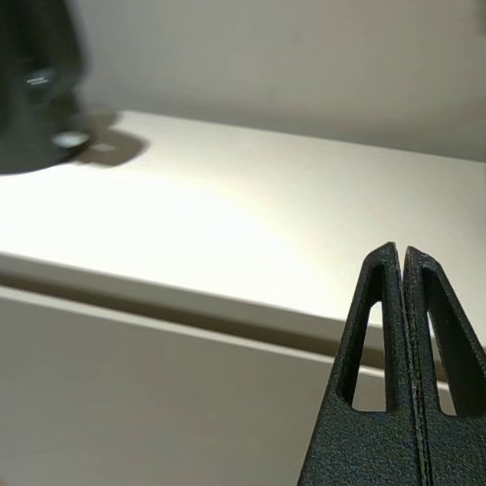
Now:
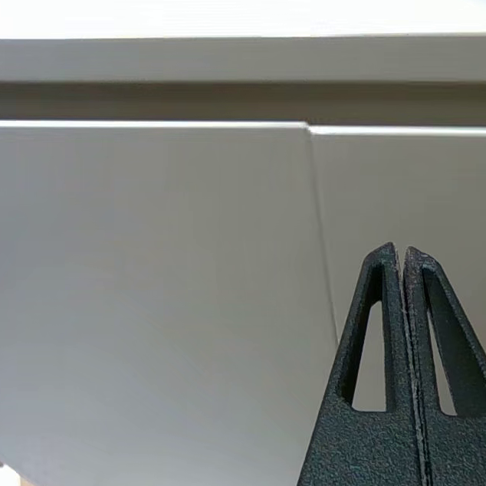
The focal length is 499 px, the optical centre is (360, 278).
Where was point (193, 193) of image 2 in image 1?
[261, 392]
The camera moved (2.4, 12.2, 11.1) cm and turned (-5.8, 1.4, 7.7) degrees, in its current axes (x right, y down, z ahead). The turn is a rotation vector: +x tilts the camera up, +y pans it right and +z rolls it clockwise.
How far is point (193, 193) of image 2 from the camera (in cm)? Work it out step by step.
Match in image 1: (261, 392)
Lens distortion: small
Without the rotation = (261, 392) rotated by (5.8, -1.4, -7.7) degrees = (263, 353)
Shift in y = 353 − 193 = 160 px
Pixels from centre = 353 − 278 = 75 px
Depth = (focal length × move down − pixels from centre × move ahead) ÷ shift = (499 × 12.2 − 75 × 11.1) ÷ 160 = (6087.8 − 832.5) ÷ 160 = 5255.3 ÷ 160 = 32.8 cm
